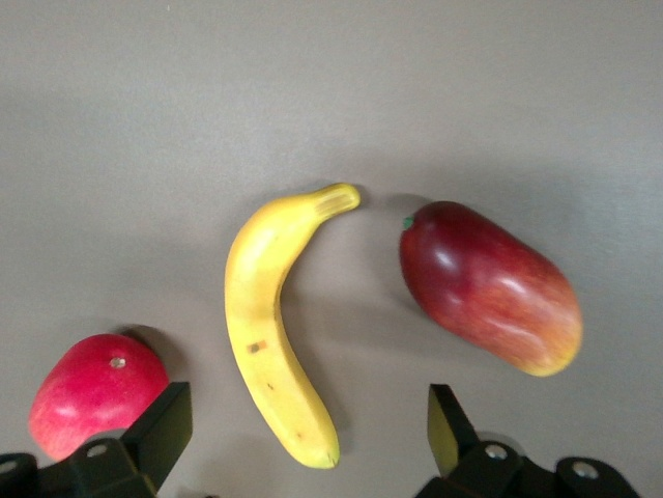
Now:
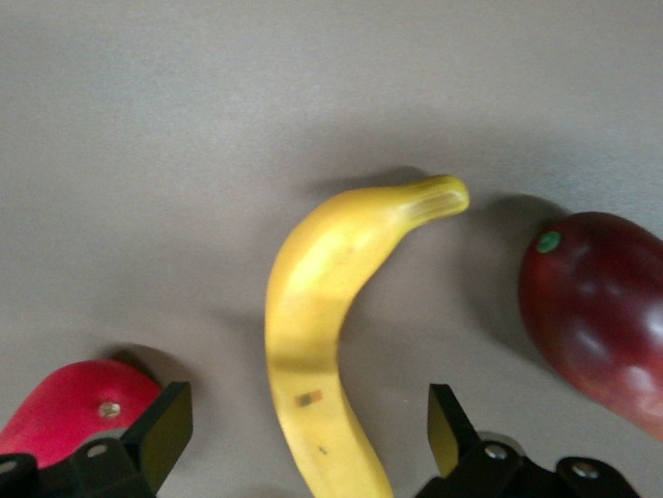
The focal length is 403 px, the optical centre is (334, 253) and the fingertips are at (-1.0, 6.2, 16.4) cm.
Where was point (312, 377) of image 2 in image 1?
[258, 331]
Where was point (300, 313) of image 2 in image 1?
[246, 285]
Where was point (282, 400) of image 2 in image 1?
[238, 350]
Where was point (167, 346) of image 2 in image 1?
[160, 324]
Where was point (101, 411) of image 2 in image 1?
[111, 363]
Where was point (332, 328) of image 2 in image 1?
[269, 294]
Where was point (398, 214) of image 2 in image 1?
[309, 211]
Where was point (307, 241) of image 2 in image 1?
[246, 235]
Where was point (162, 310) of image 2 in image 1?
[155, 297]
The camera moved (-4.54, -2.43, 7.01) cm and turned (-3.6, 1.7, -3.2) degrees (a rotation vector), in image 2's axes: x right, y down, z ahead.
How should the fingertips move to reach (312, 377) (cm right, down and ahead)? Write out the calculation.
In image 1: (258, 331)
Lens distortion: small
With the camera's turn undone = (258, 331) rotated by (3.6, -1.7, 3.2) degrees = (243, 301)
Disparity in y = 301 - 377 = -76 px
Pixels from centre = 301 - 253 = 48 px
Depth = (focal length · move down - pixels from centre · move ahead) / disparity = (403 · (-2.43) - 48 · 7.01) / (-76) = (-979.29 - 336.48) / (-76) = -1315.77 / (-76) = 17.3 cm
Right of the camera = (x - centre x) · depth / focal length = (312 - 334) · 17.3 / 403 = -0.9 cm
Down from the camera = (y - centre y) · depth / focal length = (377 - 253) · 17.3 / 403 = 5.3 cm
From the fingertips = (right, down, depth) - fingertips = (-0.9, 5.3, 17.3) - (-1.0, 6.2, 16.4) = (0.1, -0.9, 0.9) cm
Between the fingers? maybe
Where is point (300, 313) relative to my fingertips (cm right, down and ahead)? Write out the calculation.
In image 1: (246, 285)
Lens distortion: small
With the camera's turn undone = (246, 285) rotated by (3.6, -1.7, 3.2) degrees = (233, 254)
Disparity in x = 233 - 300 = -67 px
Pixels from centre = 233 - 334 = -101 px
Depth = (focal length · move right - pixels from centre · move ahead) / disparity = (403 · (-4.54) - (-101) · 7.01) / (-67) = (-1829.62 - (-708.01)) / (-67) = -1121.61 / (-67) = 16.7 cm
Right of the camera = (x - centre x) · depth / focal length = (300 - 334) · 16.7 / 403 = -1.4 cm
Down from the camera = (y - centre y) · depth / focal length = (313 - 253) · 16.7 / 403 = 2.5 cm
From the fingertips = (right, down, depth) - fingertips = (-1.4, 2.5, 16.7) - (-1.0, 6.2, 16.4) = (-0.4, -3.7, 0.3) cm
Between the fingers? no
